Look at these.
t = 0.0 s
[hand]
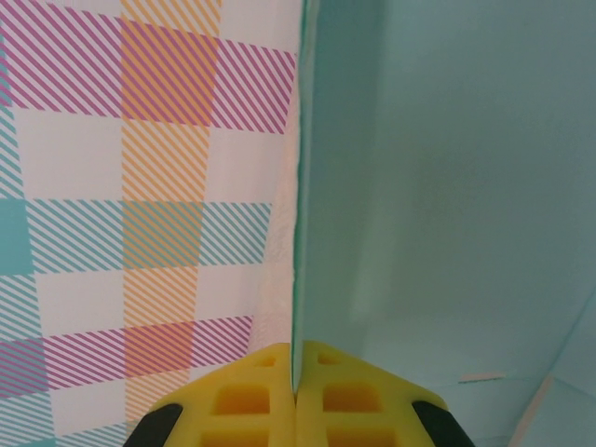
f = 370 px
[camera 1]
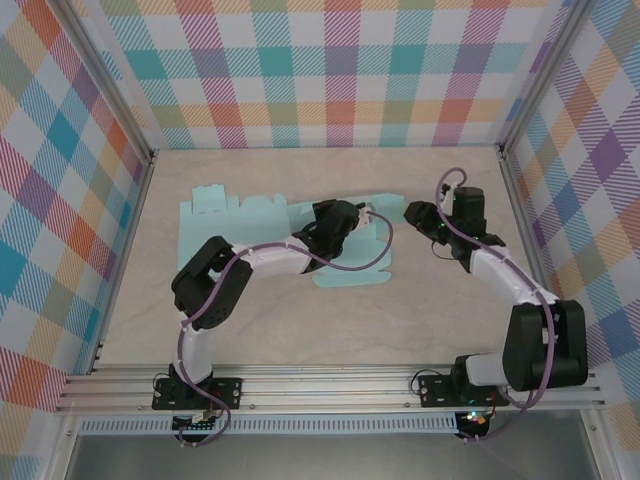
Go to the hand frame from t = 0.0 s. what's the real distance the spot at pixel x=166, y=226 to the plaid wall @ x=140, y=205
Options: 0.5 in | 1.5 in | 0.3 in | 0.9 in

1.5 in

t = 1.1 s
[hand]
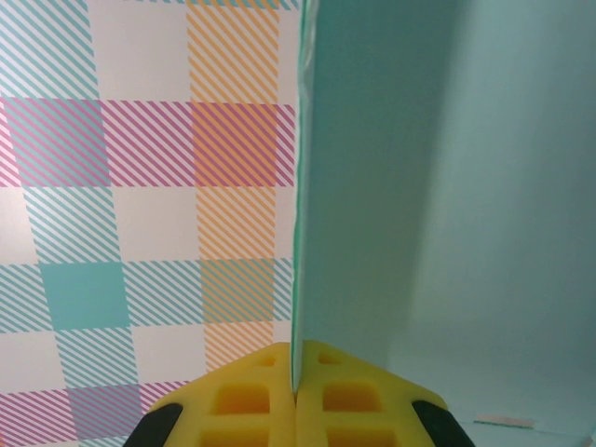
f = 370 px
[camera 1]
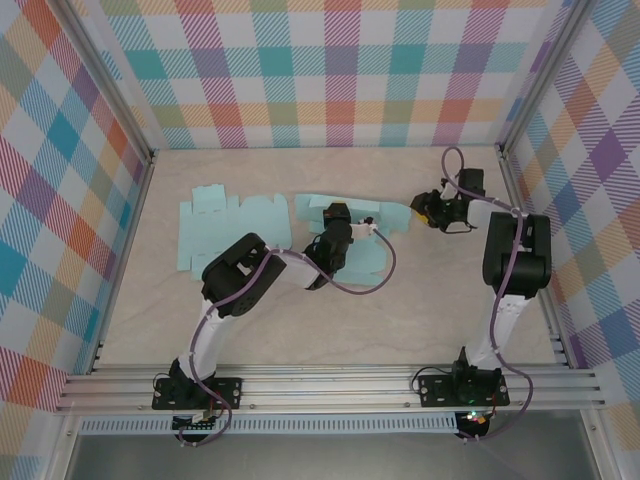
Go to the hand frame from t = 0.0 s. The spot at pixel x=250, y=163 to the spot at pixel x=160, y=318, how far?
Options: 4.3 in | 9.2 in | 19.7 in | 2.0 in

9.2 in

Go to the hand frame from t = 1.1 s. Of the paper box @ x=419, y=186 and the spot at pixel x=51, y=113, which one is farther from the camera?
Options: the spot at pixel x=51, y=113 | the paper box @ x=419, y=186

the spot at pixel x=51, y=113

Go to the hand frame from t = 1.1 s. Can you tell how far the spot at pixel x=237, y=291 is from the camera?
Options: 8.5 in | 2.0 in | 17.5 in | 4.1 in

17.5 in

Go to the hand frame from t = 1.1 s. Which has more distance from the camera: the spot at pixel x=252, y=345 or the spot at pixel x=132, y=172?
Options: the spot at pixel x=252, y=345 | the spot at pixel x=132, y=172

the spot at pixel x=252, y=345

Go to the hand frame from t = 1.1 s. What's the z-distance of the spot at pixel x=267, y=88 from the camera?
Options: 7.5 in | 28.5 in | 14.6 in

14.6 in

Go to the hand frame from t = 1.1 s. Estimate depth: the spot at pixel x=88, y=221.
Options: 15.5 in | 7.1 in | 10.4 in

15.5 in

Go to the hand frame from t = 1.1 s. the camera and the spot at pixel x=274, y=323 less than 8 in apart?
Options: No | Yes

No

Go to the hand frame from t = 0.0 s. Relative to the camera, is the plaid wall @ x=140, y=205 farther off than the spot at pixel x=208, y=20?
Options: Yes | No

Yes

